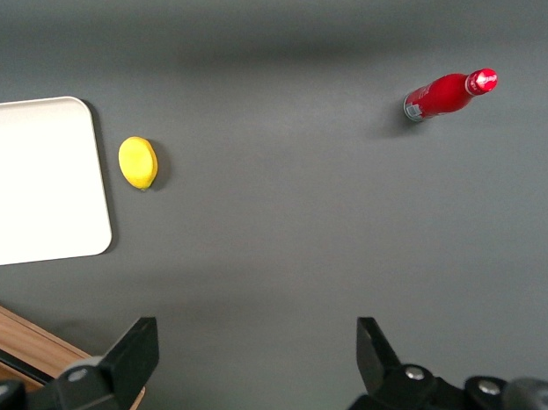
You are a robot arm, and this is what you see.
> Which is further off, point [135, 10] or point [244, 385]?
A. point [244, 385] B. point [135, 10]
A. point [244, 385]
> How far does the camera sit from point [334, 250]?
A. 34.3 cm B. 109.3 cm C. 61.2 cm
C. 61.2 cm
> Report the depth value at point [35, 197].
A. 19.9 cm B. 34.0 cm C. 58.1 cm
C. 58.1 cm
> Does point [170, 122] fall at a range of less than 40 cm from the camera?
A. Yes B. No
B. No
